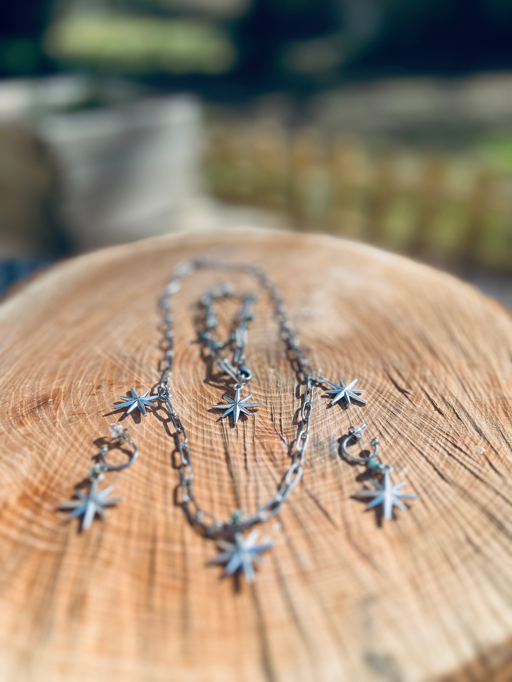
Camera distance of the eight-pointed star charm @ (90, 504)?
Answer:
Approximately 0.258 metres.
